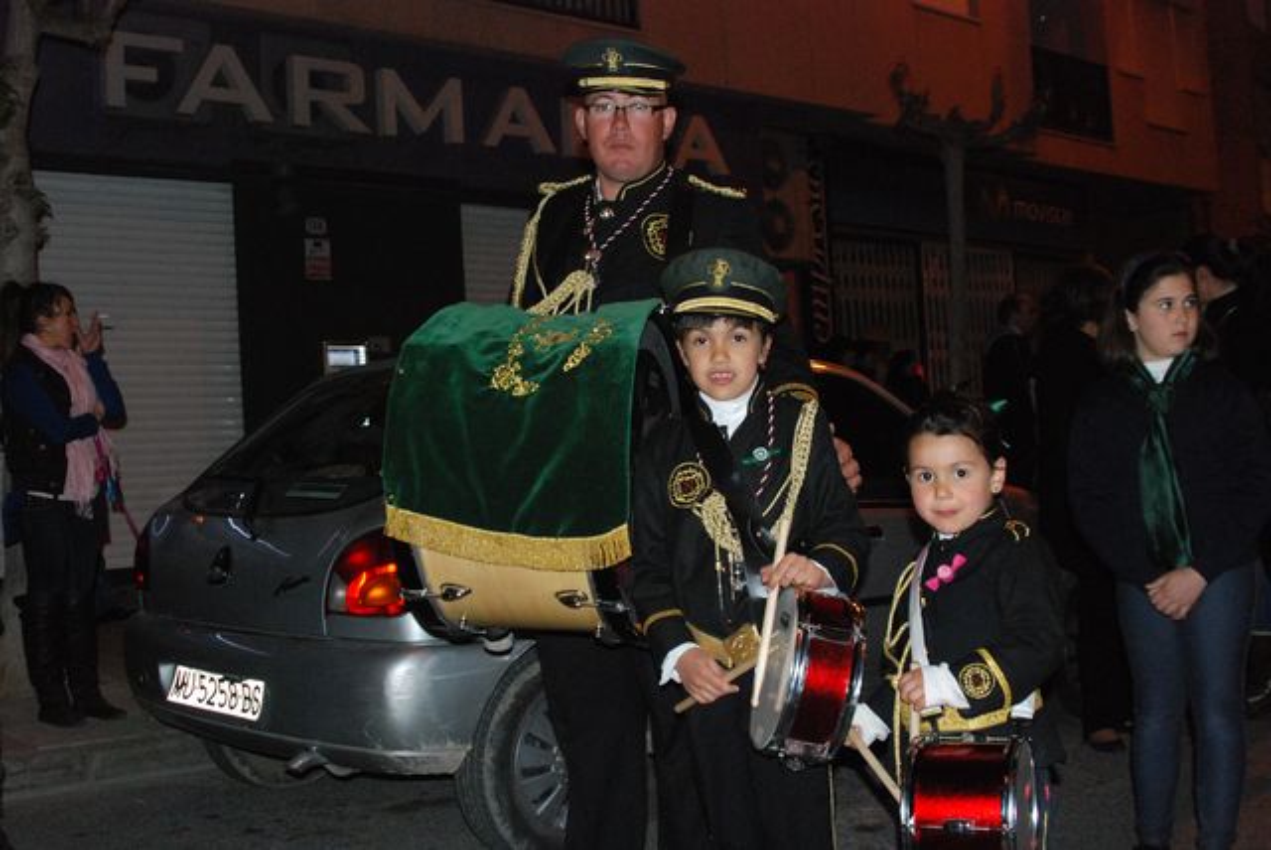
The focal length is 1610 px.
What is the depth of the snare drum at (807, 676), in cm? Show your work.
Edges: (834, 595), (787, 762)
Real size ≈ 34.0 cm
Apparent size = √((834 - 787)² + (762 - 595)²) = 173 px
Depth = focal length × real size / apparent size = 1610 × 34.0 / 173 = 316.4 cm
